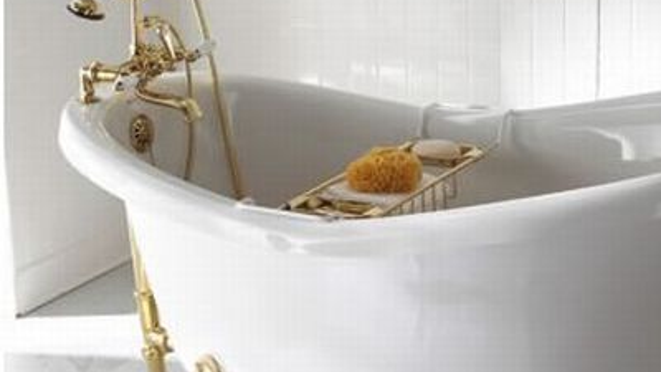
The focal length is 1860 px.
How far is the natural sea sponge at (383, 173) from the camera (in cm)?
319.7
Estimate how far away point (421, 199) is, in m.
3.207
